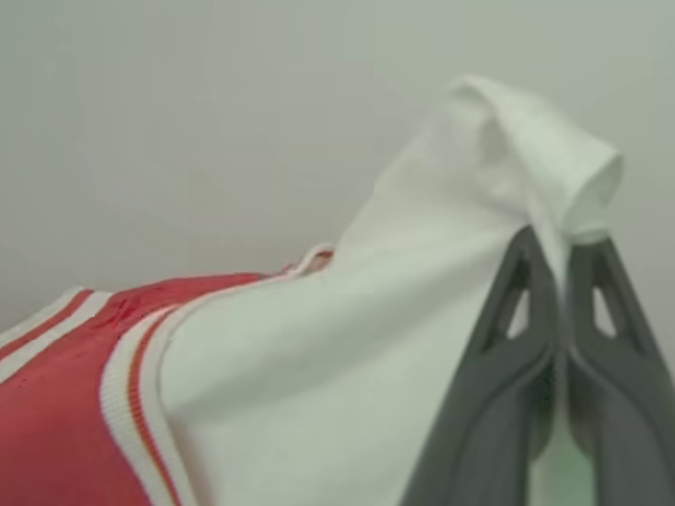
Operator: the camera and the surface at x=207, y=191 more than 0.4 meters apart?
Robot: no
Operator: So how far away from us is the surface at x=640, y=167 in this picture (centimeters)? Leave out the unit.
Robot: 23.7
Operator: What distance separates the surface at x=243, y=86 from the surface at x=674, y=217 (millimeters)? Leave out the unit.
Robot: 164
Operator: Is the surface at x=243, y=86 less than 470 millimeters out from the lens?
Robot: yes
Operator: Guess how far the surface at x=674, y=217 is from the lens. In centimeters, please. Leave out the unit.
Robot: 24.1
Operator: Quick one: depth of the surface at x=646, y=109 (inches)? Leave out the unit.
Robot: 8.9
